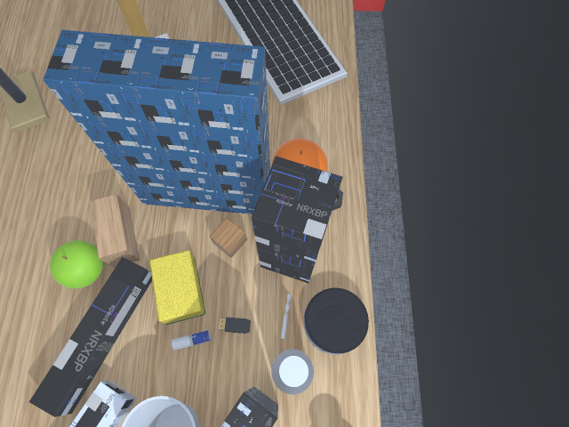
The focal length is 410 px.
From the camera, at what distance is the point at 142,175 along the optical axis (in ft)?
1.764

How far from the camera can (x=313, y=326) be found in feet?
1.771

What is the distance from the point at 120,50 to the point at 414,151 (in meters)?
1.202

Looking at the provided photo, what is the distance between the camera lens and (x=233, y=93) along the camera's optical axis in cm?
36.2

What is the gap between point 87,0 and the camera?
785mm

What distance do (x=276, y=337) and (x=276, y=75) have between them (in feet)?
1.406

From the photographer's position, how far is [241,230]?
0.584 m

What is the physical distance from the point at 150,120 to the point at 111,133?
0.062m

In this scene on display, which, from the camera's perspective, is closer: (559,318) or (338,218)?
(338,218)

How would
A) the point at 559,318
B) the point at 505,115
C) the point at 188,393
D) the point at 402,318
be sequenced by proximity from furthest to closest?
the point at 402,318
the point at 505,115
the point at 559,318
the point at 188,393

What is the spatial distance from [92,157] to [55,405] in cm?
36.2

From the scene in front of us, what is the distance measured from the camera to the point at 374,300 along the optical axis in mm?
1441

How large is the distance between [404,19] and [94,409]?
1594 mm

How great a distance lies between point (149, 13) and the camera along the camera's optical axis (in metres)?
0.774

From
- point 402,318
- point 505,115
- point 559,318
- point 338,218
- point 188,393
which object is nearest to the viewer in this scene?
point 188,393

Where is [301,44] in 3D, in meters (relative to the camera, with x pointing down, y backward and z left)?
(-0.297, -0.730, -0.031)

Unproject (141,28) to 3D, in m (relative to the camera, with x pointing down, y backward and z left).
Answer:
(-0.295, -0.663, 0.228)

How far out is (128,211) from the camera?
620 millimetres

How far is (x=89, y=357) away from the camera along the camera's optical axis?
20.21 inches

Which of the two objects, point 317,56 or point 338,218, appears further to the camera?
point 317,56

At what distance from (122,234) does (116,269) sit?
4.7 cm

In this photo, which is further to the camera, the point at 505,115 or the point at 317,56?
the point at 505,115

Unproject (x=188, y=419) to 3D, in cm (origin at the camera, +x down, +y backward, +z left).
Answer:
(26.2, -52.7, 12.3)
